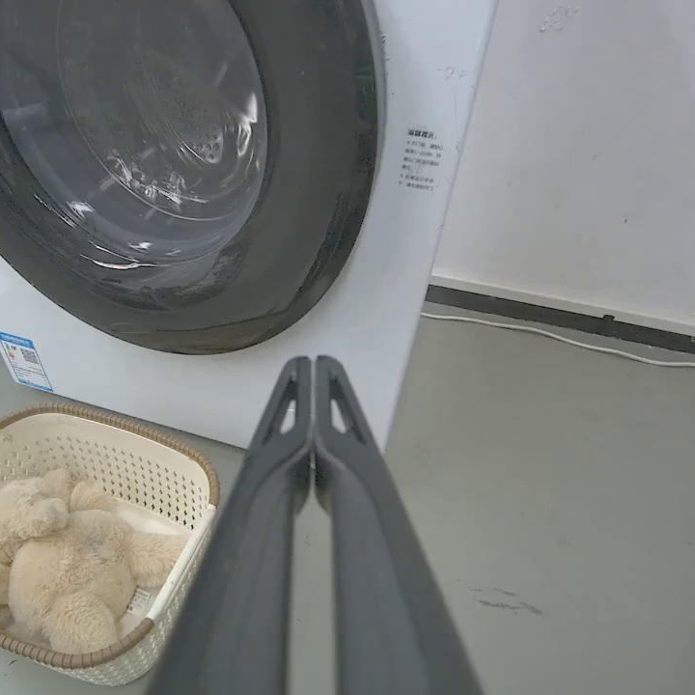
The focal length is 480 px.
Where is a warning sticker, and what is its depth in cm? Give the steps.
Pixel: (422, 146)
Edges: (417, 189), (426, 128)
Span in the image = sqrt((426 - 417)**2 + (189 - 128)**2) = 62 px
Actual span ~ 4.6 cm
Distance = focal length * actual span / span in the image = 480 * 4.6 / 62 = 35.6 cm
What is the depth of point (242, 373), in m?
0.59
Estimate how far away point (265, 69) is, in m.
0.35
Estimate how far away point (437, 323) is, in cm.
102.4
